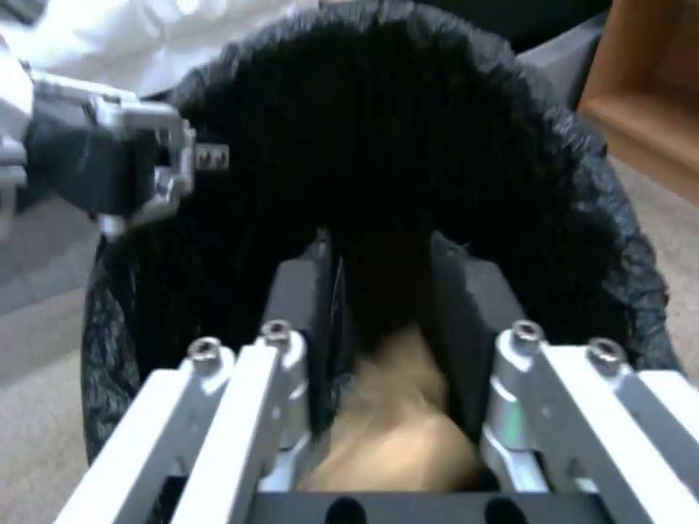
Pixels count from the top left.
(1) Estimate, in the real 3D scene, the distance from pixel 5,297 to the bin at pixel 394,145. In inches, please. Answer in JSON.
Solution: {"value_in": 28.2}
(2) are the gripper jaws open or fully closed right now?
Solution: Open, with a gap between them
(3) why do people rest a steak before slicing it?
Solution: Resting lets the juices settle so less runs out when you cut it.
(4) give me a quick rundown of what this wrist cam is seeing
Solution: The gripper is pointing down into a bin lined with a black plastic bag, with a blurry tan object between or just below its fingers. Part of another robotic gripper or arm shows at the left. There's light carpet around the bin and a wooden piece of furniture at the top right.
(5) Between pixel 350,146 and pixel 16,493, which is at greater depth? Answer in JSON.
Solution: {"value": "pixel 16,493"}
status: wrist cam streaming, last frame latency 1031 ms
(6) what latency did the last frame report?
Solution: The last frame's latency was 1031 ms.
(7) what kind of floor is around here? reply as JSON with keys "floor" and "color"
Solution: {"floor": "carpet", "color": "beige"}
